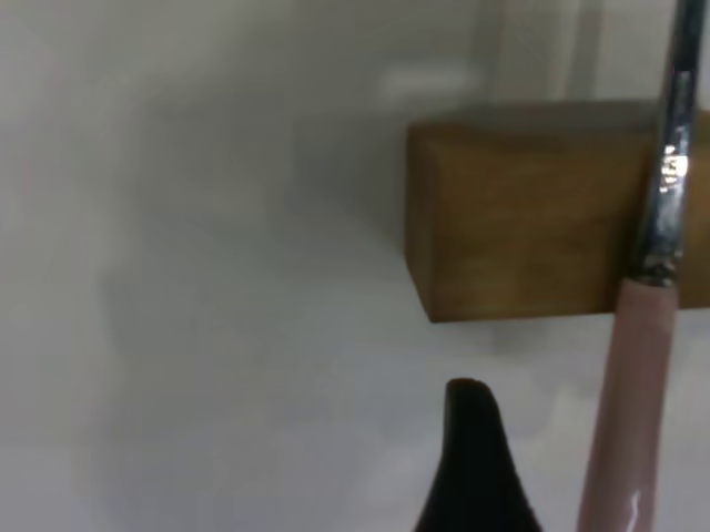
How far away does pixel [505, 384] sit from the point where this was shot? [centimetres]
Its depth is about 17.8 centimetres.
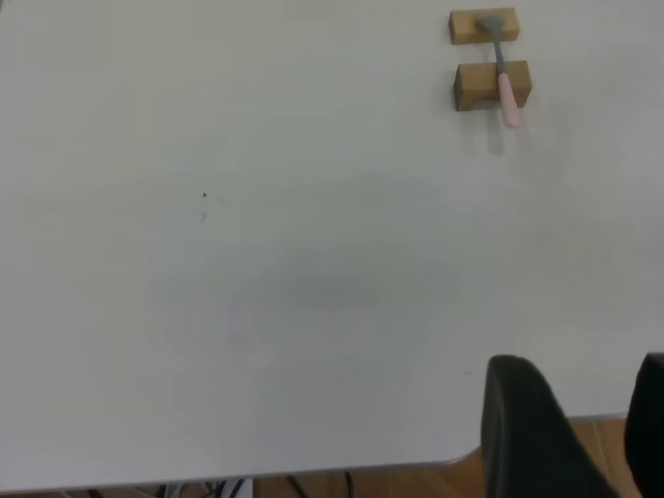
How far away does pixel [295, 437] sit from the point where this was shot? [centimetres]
Its depth is about 46.5 centimetres.
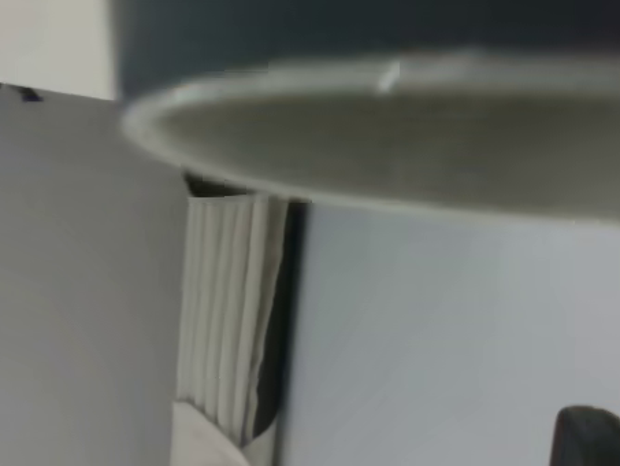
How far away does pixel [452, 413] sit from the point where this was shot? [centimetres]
Its depth is about 69.6 centimetres.
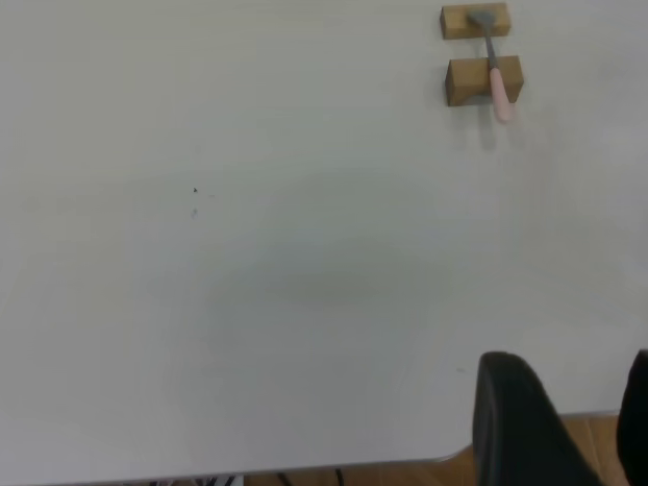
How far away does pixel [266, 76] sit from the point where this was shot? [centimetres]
Its depth is about 61.6 centimetres.
